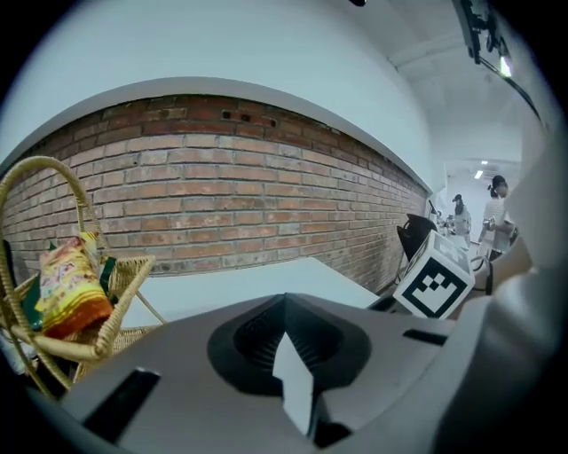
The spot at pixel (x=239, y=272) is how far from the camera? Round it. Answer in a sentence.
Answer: The distance between the lens and the spot at pixel (x=239, y=272) is 52 centimeters.
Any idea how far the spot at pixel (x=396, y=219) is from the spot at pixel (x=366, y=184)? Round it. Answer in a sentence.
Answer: The real-world distance between the spot at pixel (x=396, y=219) and the spot at pixel (x=366, y=184) is approximately 71 centimeters.
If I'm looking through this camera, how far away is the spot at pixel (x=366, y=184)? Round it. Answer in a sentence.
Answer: In camera coordinates, the spot at pixel (x=366, y=184) has a depth of 82 centimeters.
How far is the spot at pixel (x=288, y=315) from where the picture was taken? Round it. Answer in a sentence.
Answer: The spot at pixel (x=288, y=315) is at a depth of 10 centimeters.
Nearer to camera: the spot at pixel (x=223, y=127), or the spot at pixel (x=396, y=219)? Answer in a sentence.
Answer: Comparing the spot at pixel (x=223, y=127) and the spot at pixel (x=396, y=219), the smaller distance from the camera belongs to the spot at pixel (x=223, y=127).
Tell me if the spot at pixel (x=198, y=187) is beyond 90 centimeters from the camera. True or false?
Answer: False.
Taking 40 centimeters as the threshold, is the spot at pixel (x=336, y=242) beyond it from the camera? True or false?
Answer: True.
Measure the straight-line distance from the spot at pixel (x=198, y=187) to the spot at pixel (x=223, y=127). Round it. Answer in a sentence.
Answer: The direct distance between the spot at pixel (x=198, y=187) and the spot at pixel (x=223, y=127) works out to 25 centimeters.
